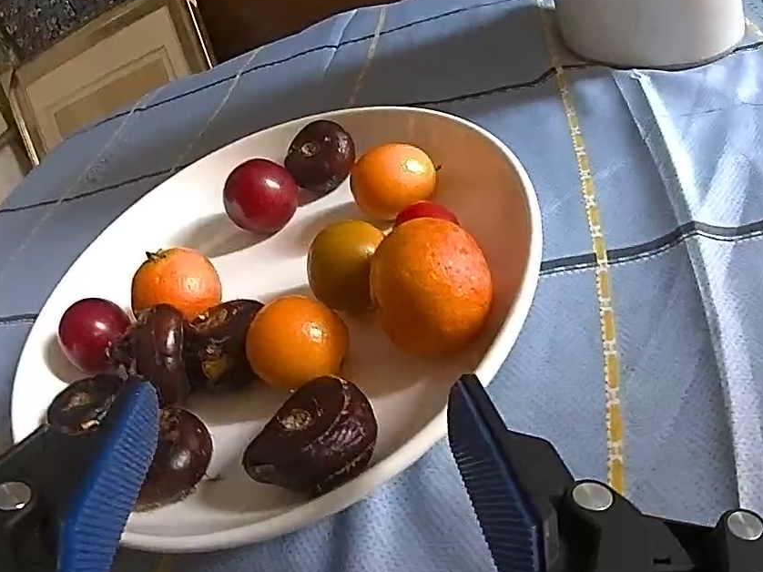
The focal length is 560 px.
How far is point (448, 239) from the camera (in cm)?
18.0
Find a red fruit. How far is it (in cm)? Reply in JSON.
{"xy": [263, 195], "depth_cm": 29.3}
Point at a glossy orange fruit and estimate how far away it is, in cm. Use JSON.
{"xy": [430, 269], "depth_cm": 17.6}
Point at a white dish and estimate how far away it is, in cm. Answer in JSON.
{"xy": [485, 187], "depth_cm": 23.6}
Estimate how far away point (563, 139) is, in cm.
27.6
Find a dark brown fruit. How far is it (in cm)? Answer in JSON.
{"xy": [319, 438], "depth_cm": 16.1}
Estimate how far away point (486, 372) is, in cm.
15.2
